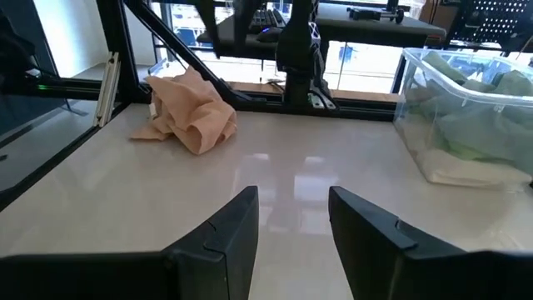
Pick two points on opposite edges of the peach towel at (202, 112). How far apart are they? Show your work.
Actual span ≈ 15.1 cm
Edge pixels: (151, 100), (235, 120)
Span in pixels = √((235 - 151)² + (120 - 100)²) = 86 px
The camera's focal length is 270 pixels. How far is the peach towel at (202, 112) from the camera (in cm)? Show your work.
Depth = focal length × actual span / span in pixels = 270 × 15.1 / 86 = 47.4 cm
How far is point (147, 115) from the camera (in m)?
0.522
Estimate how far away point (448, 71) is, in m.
0.456
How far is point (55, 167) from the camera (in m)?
0.377
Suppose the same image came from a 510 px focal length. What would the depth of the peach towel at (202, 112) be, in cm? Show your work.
Depth = focal length × actual span / span in pixels = 510 × 15.1 / 86 = 89.5 cm
